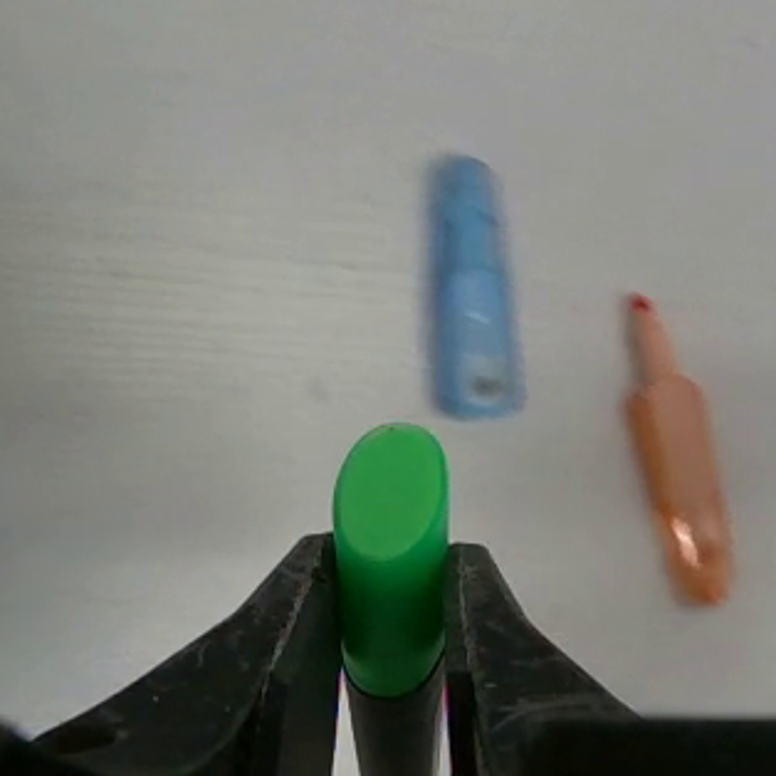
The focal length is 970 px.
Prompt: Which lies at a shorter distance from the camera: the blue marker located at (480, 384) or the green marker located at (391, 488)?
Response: green marker

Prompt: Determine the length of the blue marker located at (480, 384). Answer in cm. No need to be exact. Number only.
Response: 8

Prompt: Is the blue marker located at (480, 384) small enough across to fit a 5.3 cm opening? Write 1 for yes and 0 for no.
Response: 1

